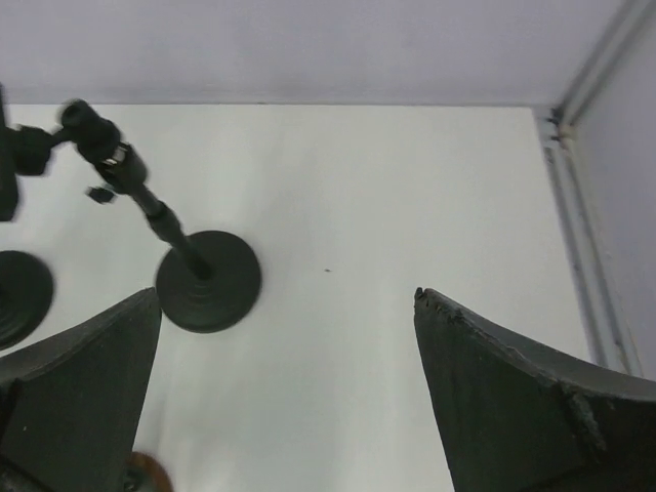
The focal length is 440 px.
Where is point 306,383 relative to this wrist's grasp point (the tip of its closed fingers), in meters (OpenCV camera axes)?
(-0.006, 0.110, 0.261)

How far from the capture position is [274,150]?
0.539 meters

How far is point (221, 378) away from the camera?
1.344ft

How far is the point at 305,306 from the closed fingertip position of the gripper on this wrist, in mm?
300

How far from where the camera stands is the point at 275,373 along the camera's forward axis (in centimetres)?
41.3

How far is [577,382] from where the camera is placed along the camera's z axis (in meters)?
0.073

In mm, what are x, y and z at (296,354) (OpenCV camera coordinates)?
(-31, 103, 422)

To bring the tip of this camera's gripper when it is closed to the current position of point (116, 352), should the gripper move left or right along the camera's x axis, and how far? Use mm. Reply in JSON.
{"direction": "left", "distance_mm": 39}

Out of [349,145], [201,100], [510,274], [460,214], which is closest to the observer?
[510,274]

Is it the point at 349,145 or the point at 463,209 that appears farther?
the point at 349,145

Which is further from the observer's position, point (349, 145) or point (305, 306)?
point (349, 145)

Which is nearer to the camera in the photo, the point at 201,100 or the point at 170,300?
the point at 170,300

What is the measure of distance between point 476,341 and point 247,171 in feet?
1.492

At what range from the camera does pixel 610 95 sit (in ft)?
1.672

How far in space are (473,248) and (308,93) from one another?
28.8cm

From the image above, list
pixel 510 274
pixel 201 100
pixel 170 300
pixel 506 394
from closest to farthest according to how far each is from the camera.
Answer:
pixel 506 394
pixel 170 300
pixel 510 274
pixel 201 100

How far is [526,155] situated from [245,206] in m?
0.334

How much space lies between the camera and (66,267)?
462 millimetres

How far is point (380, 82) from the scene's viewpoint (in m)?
0.565

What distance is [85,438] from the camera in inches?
3.56

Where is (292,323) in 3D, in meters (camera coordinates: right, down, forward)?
(-0.036, 0.076, 0.436)

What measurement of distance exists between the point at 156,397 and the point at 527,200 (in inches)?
17.27

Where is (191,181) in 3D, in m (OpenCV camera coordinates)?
(-0.164, -0.076, 0.516)

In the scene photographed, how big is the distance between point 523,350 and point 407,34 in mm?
488

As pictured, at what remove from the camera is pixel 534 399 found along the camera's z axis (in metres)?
0.079

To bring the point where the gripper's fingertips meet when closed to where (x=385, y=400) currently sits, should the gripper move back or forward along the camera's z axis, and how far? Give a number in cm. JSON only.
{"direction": "forward", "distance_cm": 25.5}

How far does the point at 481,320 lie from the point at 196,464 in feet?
1.137
